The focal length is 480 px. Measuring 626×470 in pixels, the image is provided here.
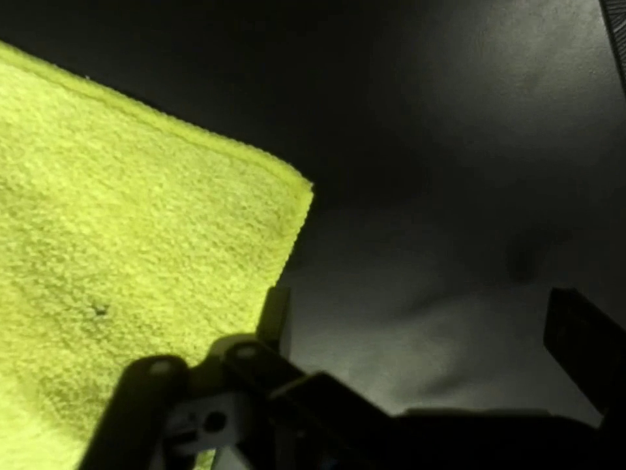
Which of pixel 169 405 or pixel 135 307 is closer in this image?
pixel 169 405

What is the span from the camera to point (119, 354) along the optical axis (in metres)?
0.192

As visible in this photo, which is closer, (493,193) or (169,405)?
(169,405)

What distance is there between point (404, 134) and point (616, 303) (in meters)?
0.104

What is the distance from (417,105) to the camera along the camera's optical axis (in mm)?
168

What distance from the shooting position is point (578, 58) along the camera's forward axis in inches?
6.33

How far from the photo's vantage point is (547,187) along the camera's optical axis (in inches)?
6.72

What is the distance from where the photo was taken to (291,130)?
173mm

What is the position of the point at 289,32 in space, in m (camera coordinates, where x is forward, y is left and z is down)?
(0.165, 0.008, -0.069)

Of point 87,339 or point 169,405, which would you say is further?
point 87,339

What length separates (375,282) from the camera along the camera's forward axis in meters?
0.184

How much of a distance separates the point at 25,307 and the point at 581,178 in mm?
215

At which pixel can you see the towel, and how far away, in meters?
(73, 228), 0.184 meters

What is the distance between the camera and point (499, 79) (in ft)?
0.538

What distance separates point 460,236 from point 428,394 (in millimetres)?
67

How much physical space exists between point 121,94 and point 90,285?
0.240 ft

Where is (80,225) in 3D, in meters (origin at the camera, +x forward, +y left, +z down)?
(0.184, 0.088, -0.004)

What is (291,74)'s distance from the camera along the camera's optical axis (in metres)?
0.168
